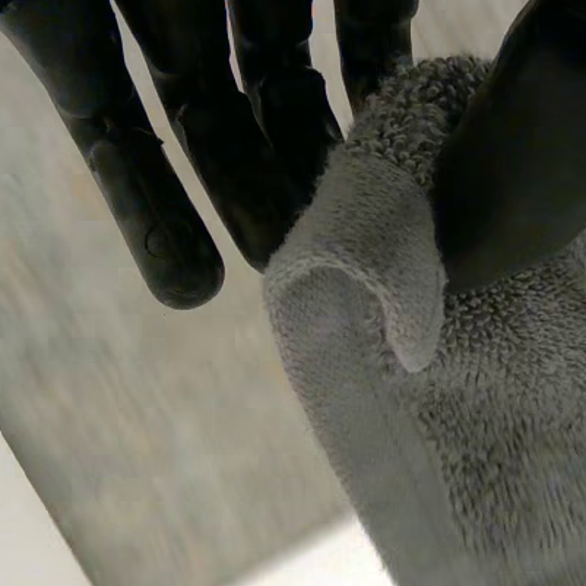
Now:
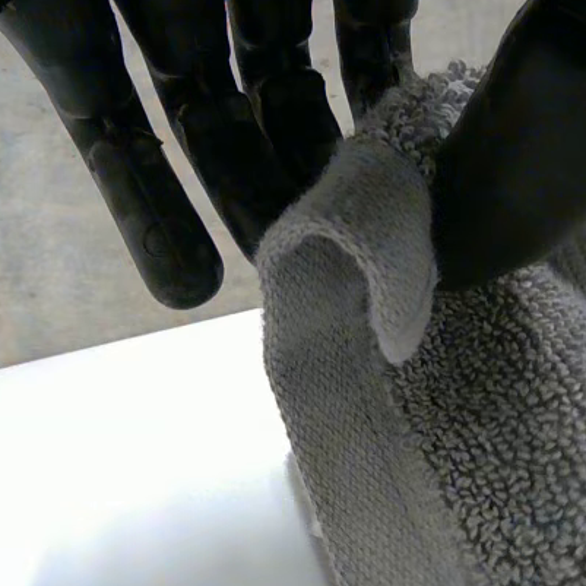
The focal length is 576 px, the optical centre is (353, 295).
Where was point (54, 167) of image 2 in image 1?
[206, 435]
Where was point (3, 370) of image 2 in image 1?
out of view
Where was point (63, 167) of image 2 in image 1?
[213, 433]
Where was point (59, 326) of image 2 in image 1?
[239, 560]
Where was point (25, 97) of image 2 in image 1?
[174, 389]
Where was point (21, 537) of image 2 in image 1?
out of view
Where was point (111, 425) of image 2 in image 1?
out of view
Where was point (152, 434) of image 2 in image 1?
out of view
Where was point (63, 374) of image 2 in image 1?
out of view
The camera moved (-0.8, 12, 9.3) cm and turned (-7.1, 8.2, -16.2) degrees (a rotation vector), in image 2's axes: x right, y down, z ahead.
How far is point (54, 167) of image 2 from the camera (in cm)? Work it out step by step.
In image 1: (206, 435)
Lens distortion: small
Corrected for the turn = (206, 435) rotated by (7.1, -8.2, 16.2) degrees = (94, 308)
Shift in y = 308 - 167 = 141 px
Pixels from centre = 308 - 295 = 13 px
Depth = (focal length * move down - pixels from centre * move ahead) / shift = (576 * 12 - 13 * 9.3) / 141 = (6912 - 120.9) / 141 = 6791.1 / 141 = 48.2 cm
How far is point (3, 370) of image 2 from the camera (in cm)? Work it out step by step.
In image 1: out of view, so can't triangulate
Depth ≈ 48.3 cm
